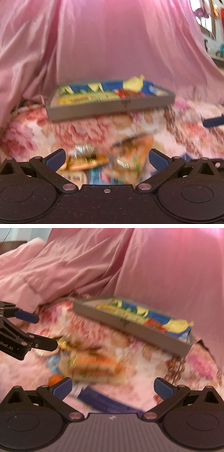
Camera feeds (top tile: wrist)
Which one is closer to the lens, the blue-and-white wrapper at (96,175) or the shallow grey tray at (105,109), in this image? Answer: The blue-and-white wrapper
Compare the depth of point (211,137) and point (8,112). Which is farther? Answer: Point (211,137)
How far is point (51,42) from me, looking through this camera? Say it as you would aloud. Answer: Forty-one centimetres
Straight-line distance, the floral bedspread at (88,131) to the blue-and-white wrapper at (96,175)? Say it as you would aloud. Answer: Eleven centimetres
